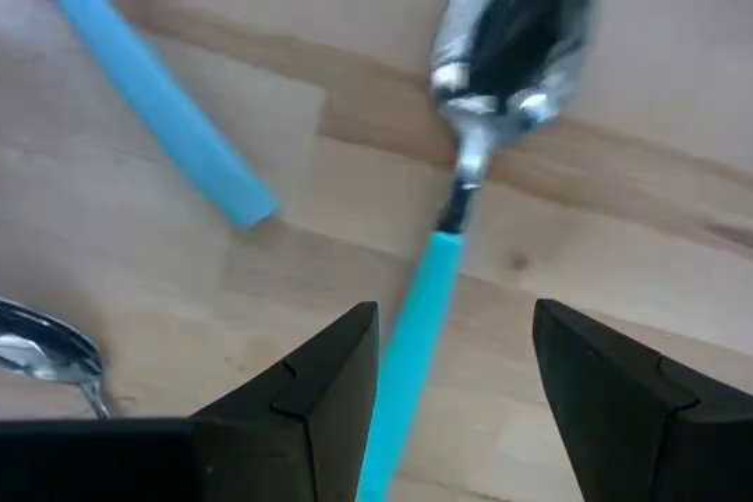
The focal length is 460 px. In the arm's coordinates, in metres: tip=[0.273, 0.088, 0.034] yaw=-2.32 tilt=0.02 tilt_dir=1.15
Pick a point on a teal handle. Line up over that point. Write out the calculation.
Teal handle: pixel (407, 356)
Spot straight below the gripper: (458, 266)
Gap right in the image ≈ -0.016 m
Gap up in the image ≈ -0.033 m
Image right, in the arm's axes = (cos(yaw), sin(yaw)) = (cos(-2.32), sin(-2.32)) = (-0.681, -0.732)
Image up, in the arm's axes = (-sin(yaw), cos(yaw)) = (0.732, -0.681)
Move = gap right × image right + gap up × image up = -0.016 × (-0.681, -0.732) + (-0.033) × (0.732, -0.681) = (-0.013, 0.034) m
Target = tip + move = (0.273, 0.088) + (-0.013, 0.034) = (0.260, 0.122) m
Distance to move = √((-0.013)² + 0.034²) = 0.036 m
Already lined up (within 0.02 m)? 0.036 ≥ 0.02, so no
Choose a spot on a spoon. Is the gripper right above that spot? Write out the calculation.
Spoon: pixel (29, 342)
Spot straight below the gripper: (458, 266)
Gap right in the image ≈ -0.135 m
Gap up in the image ≈ -0.023 m
Image right, in the arm's axes = (cos(yaw), sin(yaw)) = (cos(-2.32), sin(-2.32)) = (-0.681, -0.732)
Image up, in the arm's axes = (-sin(yaw), cos(yaw)) = (0.732, -0.681)
Move = gap right × image right + gap up × image up = -0.135 × (-0.681, -0.732) + (-0.023) × (0.732, -0.681) = (0.075, 0.114) m
Target = tip + move = (0.273, 0.088) + (0.075, 0.114) = (0.348, 0.202) m
Distance to move = √(0.075² + 0.114²) = 0.136 m
Lined up (within 0.02 m)? 0.136 ≥ 0.02, so no
